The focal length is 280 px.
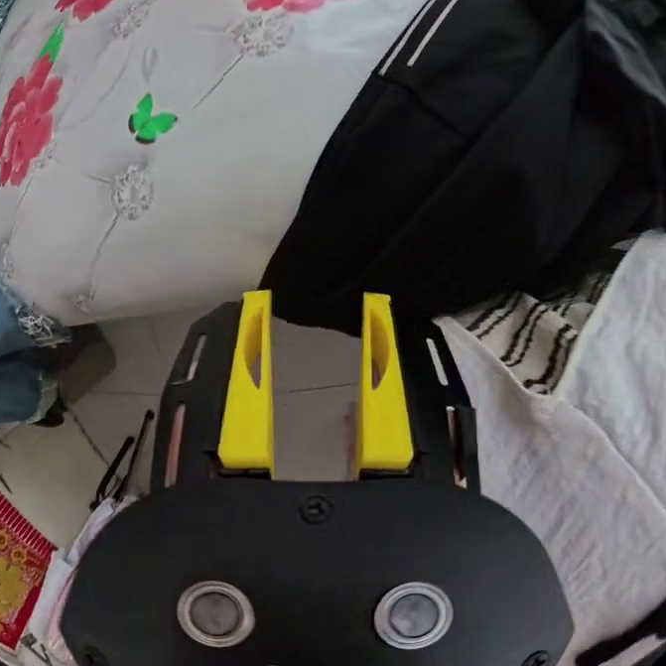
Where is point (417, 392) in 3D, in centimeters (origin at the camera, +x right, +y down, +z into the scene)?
(2.5, 1.8, 8.1)

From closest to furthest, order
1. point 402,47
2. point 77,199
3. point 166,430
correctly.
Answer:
point 166,430 → point 402,47 → point 77,199

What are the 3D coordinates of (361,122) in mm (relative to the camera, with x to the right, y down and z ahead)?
(19, -128, 140)

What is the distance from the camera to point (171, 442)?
66 millimetres

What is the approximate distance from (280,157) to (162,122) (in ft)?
0.322

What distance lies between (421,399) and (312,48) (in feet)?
0.692

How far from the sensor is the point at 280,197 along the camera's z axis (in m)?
0.161

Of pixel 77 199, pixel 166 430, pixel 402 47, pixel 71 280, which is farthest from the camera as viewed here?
pixel 71 280

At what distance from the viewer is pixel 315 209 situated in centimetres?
16.1

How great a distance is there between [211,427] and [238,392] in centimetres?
1.3

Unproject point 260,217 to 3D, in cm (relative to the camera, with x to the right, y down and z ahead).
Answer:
(-4.7, -7.3, 16.5)

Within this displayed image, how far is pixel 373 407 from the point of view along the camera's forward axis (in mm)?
77

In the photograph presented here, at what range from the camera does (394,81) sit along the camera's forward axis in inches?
4.99

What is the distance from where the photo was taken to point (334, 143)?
0.147 meters

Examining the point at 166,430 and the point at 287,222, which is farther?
the point at 287,222

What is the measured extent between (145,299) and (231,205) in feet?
0.389

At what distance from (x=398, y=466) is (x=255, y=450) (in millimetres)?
36

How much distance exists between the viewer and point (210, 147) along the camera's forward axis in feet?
0.484

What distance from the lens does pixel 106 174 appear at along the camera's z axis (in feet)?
0.501

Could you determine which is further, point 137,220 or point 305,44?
point 137,220

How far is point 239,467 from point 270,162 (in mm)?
167

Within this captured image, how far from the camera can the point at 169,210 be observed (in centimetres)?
16.3

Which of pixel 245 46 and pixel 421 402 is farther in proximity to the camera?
pixel 245 46
